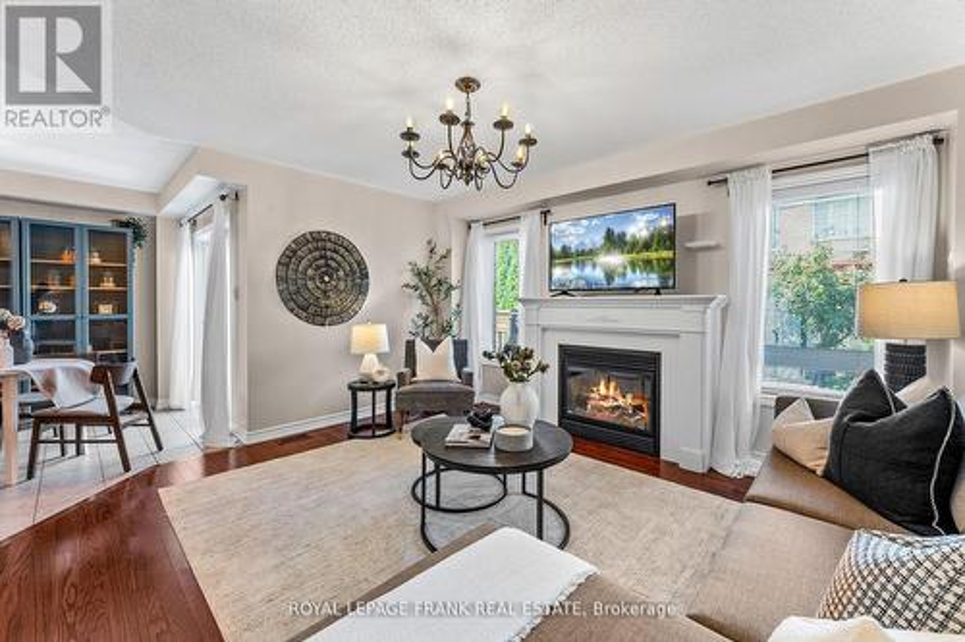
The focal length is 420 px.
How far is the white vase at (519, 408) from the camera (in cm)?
237.1
